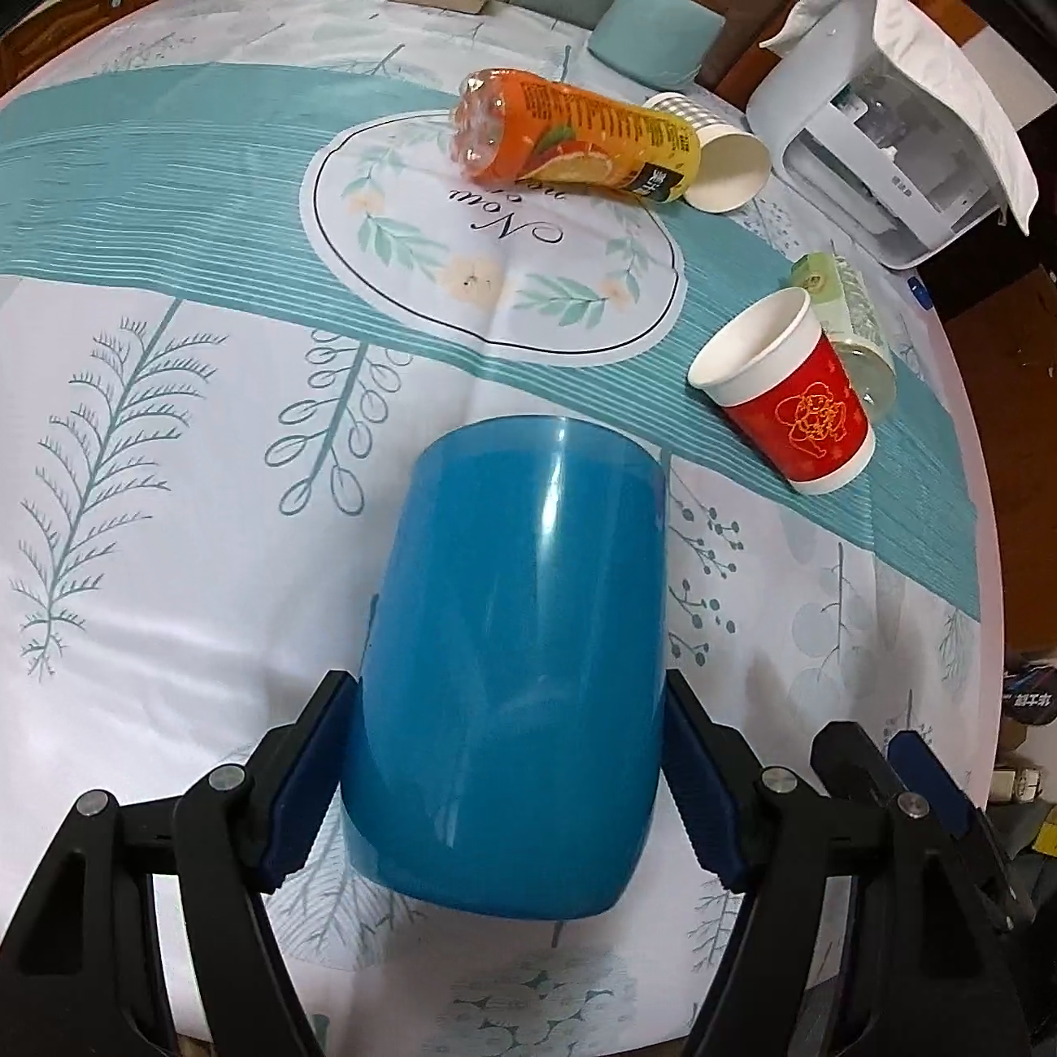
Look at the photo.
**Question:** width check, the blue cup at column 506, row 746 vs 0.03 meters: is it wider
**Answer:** yep

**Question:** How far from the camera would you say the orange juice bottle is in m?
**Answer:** 0.160

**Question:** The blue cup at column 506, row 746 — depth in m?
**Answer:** 0.083

